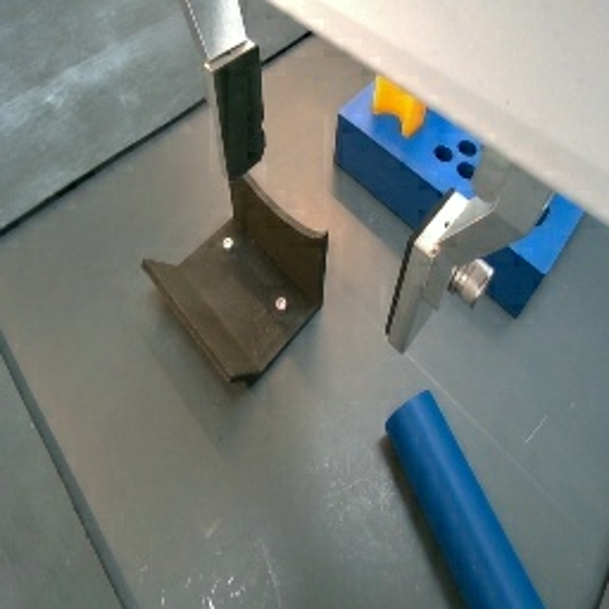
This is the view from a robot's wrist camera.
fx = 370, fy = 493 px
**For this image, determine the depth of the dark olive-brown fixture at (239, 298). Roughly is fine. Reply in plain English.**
Roughly 34 cm.

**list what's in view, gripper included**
A dark bracket with curved edges, a blue block with holes, a small yellow notched piece, a blue cylinder and two gripper fingers, all over a grey surface.

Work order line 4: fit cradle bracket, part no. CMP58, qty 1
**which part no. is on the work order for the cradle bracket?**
CMP58

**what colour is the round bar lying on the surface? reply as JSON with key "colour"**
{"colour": "blue"}

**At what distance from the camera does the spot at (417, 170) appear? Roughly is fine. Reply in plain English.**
Somewhere near 35 cm.

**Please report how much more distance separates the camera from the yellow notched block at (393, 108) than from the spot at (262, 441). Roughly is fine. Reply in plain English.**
My estimate is 9 cm.

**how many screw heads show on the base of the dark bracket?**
There are two screw heads on it.

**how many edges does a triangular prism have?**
Nine edges

